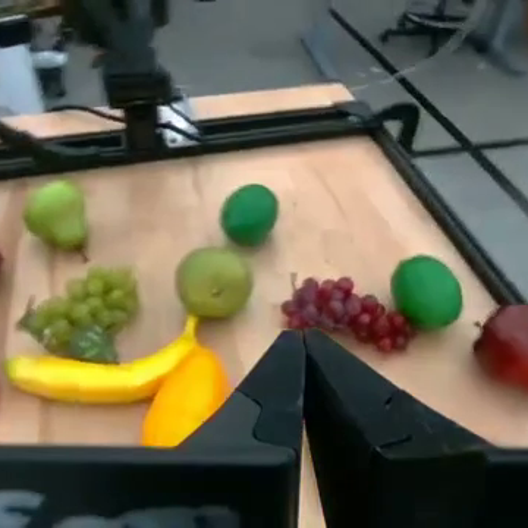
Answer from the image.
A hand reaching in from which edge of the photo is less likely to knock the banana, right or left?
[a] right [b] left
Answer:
[a] right
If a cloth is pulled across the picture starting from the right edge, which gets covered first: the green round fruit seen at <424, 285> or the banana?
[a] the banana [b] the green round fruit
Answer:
[b] the green round fruit
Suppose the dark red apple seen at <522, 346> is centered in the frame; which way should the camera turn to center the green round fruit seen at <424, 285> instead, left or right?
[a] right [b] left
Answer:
[b] left
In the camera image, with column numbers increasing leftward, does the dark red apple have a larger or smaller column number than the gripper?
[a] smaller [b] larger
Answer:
[a] smaller
